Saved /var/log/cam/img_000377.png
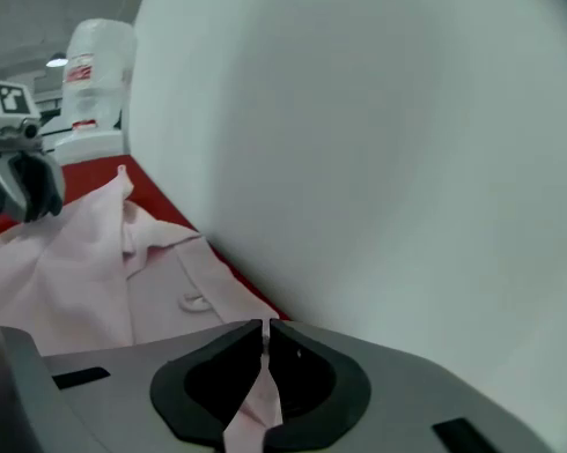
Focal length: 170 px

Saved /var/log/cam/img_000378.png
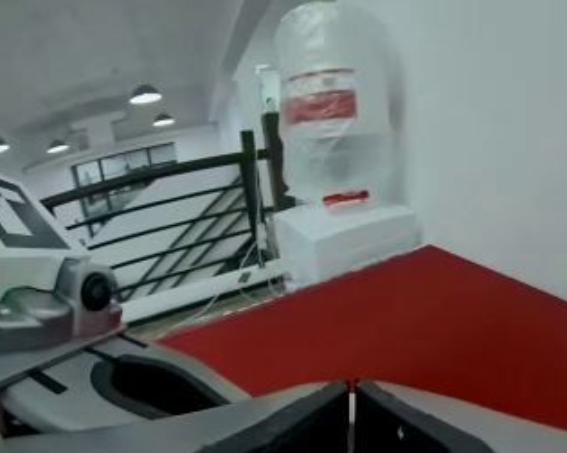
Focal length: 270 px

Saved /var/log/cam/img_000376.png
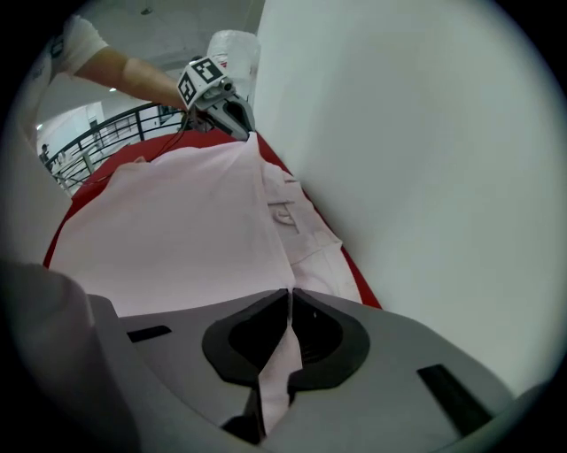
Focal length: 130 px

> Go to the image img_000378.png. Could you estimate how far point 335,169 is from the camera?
55.0 centimeters
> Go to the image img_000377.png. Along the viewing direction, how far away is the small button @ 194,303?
15.8 centimeters
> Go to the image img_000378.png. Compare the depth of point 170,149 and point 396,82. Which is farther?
point 170,149
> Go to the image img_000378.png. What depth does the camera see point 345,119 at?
50.3 centimeters
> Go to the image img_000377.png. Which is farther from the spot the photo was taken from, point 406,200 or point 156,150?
point 156,150
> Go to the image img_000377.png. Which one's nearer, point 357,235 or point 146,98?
point 357,235
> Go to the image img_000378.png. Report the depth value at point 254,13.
193.2 centimeters
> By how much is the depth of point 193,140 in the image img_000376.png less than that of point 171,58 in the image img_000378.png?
347.8 centimeters
